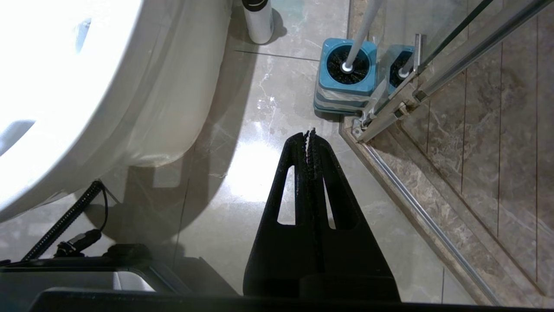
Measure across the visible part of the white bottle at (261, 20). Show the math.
Physical size ≈ 6.1 cm
Edge pixels: (246, 23), (273, 18)
Apparent size = √((273 − 246)² + (23 − 18)²) = 27 px
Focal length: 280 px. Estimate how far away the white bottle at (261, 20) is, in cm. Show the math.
Depth = focal length × physical size ÷ apparent size = 280 × 6.1 ÷ 27 = 63.3 cm
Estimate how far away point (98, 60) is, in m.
0.268
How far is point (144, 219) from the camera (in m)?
0.646
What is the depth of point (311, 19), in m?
0.711
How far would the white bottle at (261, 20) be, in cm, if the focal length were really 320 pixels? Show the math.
Depth = focal length × physical size ÷ apparent size = 320 × 6.1 ÷ 27 = 72.3 cm
